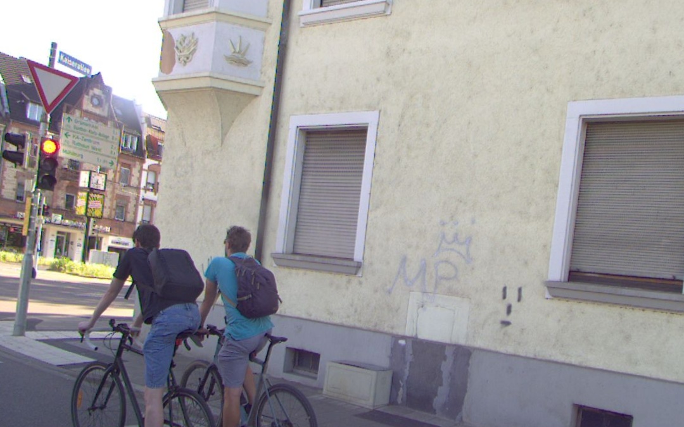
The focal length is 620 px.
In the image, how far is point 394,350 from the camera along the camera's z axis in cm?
757

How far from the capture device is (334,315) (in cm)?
828

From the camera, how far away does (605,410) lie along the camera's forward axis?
5986 millimetres

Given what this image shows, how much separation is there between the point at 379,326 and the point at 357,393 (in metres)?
0.92

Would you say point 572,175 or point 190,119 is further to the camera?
point 190,119

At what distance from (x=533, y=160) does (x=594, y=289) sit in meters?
1.58

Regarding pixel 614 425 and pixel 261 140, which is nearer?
pixel 614 425

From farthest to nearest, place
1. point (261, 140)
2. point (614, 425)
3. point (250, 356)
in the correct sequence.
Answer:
point (261, 140), point (614, 425), point (250, 356)

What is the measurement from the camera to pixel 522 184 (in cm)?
700

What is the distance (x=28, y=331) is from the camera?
1117 cm

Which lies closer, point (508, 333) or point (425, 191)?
point (508, 333)

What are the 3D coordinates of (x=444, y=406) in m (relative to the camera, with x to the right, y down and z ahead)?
(1.20, 2.17, 7.04)

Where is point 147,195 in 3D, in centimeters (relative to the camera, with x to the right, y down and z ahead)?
(-2063, -167, 7013)

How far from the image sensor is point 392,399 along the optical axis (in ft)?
24.4

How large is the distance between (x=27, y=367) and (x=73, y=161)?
405cm

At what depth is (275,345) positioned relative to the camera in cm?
507

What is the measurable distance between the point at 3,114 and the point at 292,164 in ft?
190

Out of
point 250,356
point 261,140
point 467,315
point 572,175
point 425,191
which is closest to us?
point 250,356

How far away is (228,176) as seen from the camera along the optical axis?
985 centimetres

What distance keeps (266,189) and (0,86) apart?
195 ft

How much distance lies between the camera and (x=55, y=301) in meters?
18.2

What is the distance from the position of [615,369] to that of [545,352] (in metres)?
0.75

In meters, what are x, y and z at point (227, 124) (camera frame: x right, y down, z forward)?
(-1.72, -1.28, 9.94)
